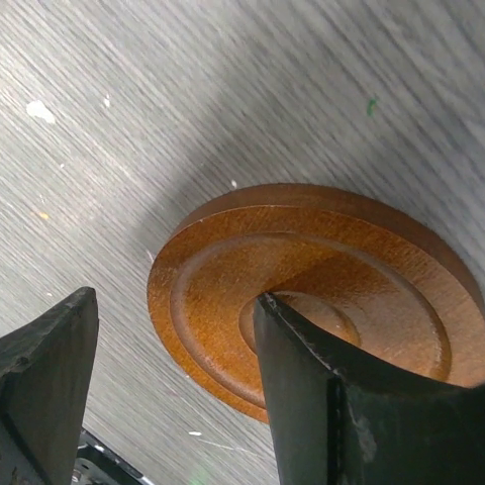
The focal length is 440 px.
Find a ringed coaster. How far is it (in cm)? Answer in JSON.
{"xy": [309, 243], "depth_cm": 12.1}
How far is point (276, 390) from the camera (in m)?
0.12
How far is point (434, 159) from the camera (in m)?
0.10
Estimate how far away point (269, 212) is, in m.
0.12
